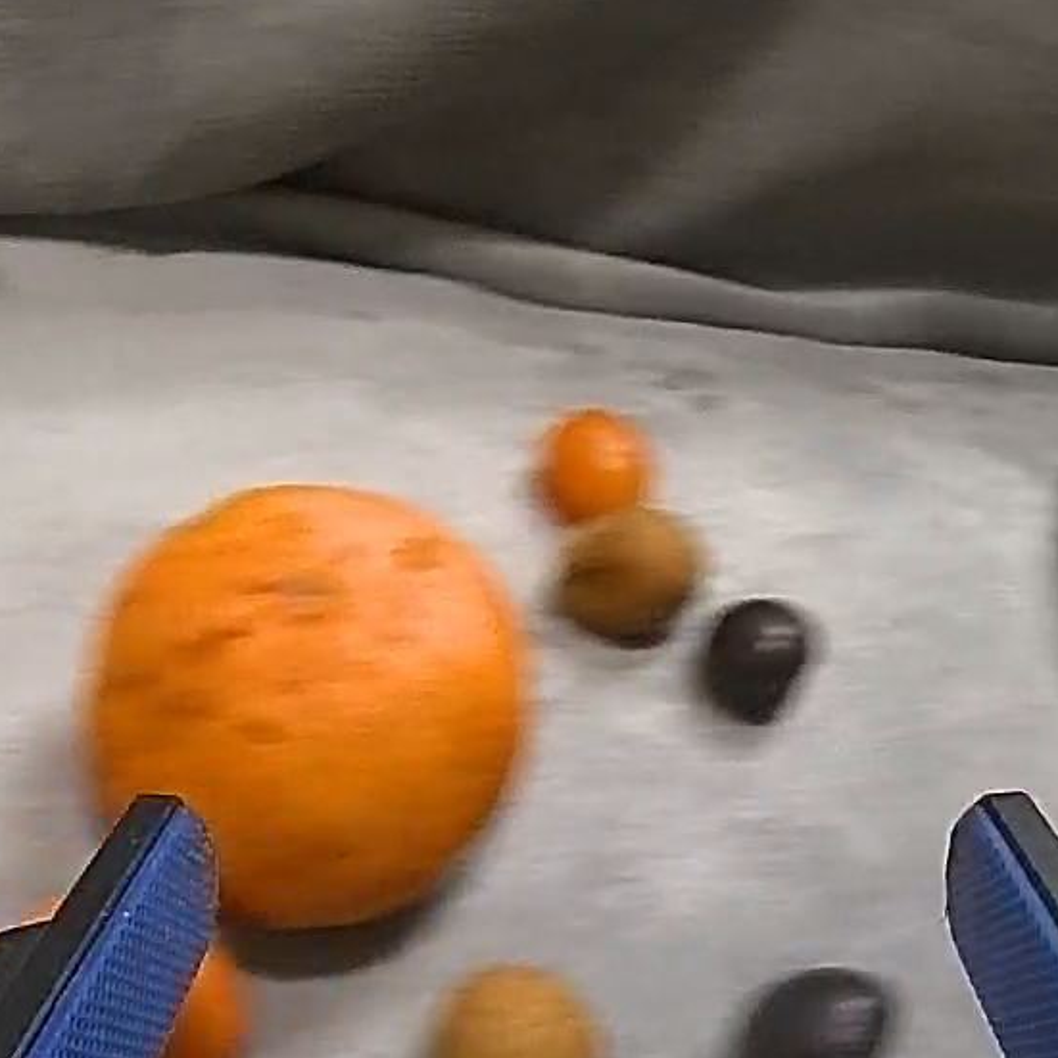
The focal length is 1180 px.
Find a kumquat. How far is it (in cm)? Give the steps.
Position in the image: (598, 465)
Edge pixels: (532, 487), (647, 443)
Size in the image = √((647 - 532)² + (487 - 443)²) = 123 px
True size ≈ 2.7 cm
Distance from the camera = focal length × true size / size in the image = 1180 × 2.7 / 123 = 25.9 cm
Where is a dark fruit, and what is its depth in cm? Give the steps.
Position in the image: (761, 657)
Edge pixels: (724, 716), (782, 599)
Size in the image = √((782 - 724)² + (716 - 599)²) = 131 px
True size ≈ 2.6 cm
Distance from the camera = focal length × true size / size in the image = 1180 × 2.6 / 131 = 23.4 cm
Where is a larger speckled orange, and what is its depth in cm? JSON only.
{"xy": [310, 701], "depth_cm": 16.1}
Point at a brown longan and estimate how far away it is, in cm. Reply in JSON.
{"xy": [630, 571], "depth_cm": 23.4}
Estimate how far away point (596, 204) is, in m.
0.33
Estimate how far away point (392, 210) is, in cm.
31.8
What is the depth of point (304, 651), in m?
0.17
